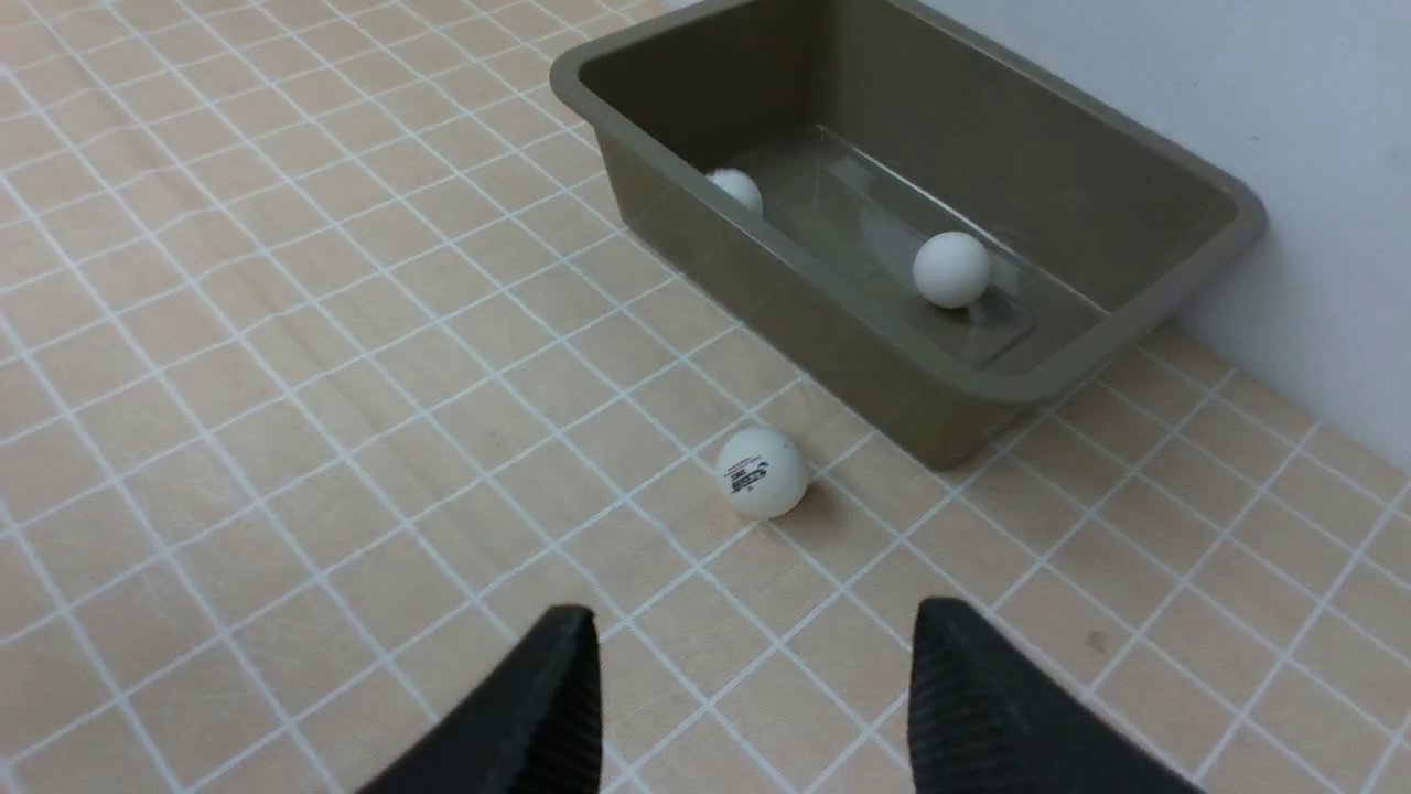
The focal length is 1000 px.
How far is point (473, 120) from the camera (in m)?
0.636
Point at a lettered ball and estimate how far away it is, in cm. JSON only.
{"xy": [761, 473], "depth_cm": 42.1}
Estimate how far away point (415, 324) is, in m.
0.511
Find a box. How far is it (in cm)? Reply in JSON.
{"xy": [794, 321], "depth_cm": 47.6}
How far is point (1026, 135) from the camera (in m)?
0.545
